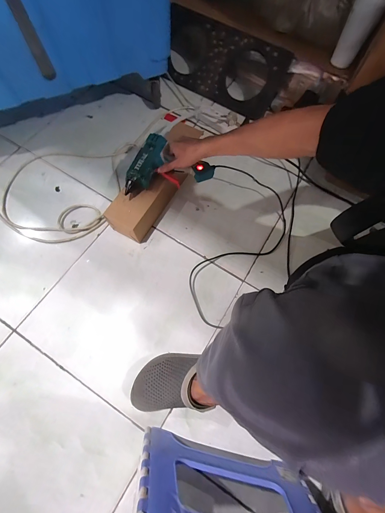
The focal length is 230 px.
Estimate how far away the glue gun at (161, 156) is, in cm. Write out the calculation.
Edges: (125, 183), (215, 167)
True span ~ 23.4 cm
Span in the image = sqrt((215 - 125)**2 + (183 - 167)**2) = 91 px
Distance from the camera = focal length * true span / span in the image = 230 * 23.4 / 91 = 59.1 cm
